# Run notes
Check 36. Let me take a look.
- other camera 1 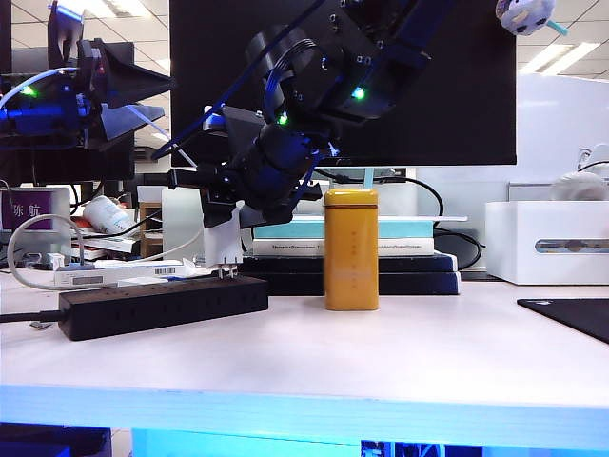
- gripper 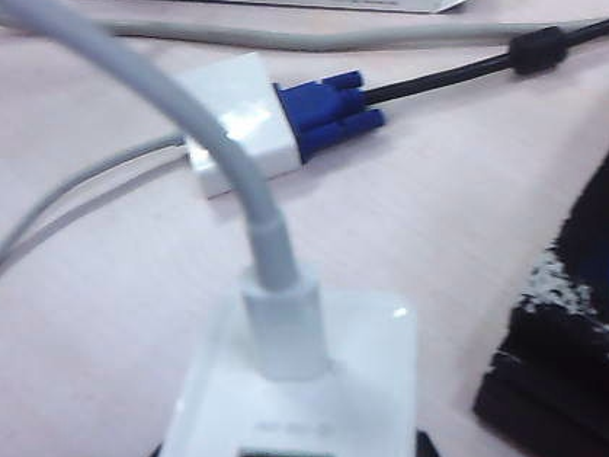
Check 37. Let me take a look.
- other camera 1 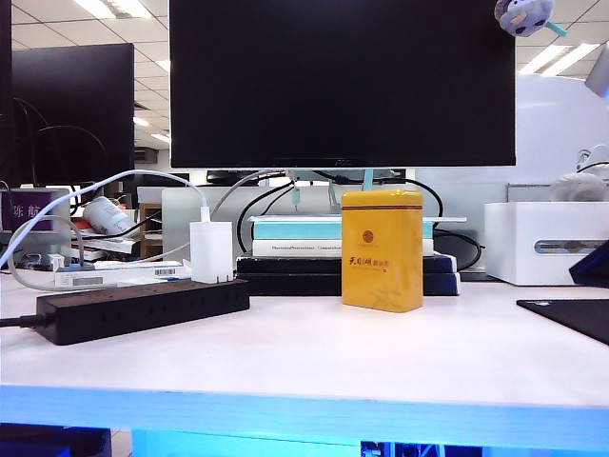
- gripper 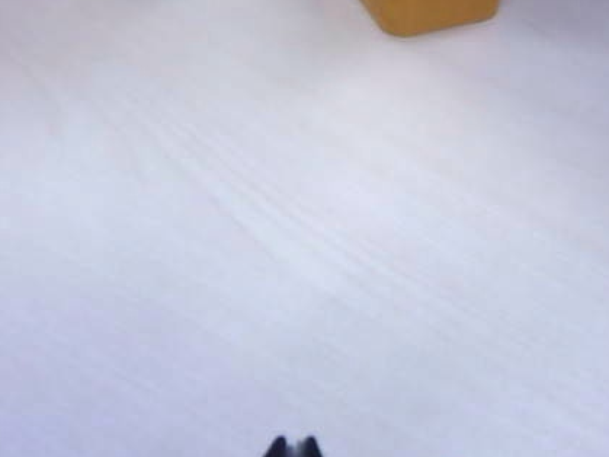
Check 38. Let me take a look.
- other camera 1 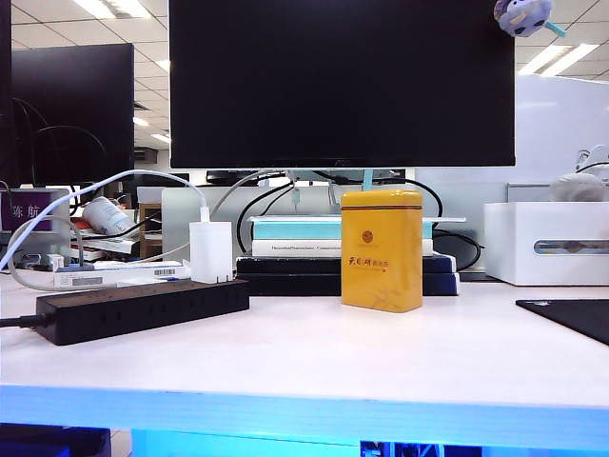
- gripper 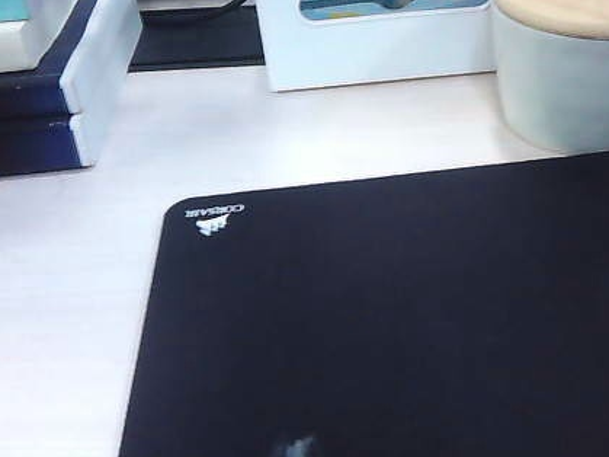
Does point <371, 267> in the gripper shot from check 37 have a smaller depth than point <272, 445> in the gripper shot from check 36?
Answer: no
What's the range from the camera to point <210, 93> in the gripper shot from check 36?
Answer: 268 mm
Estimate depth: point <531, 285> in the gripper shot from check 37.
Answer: 204 mm
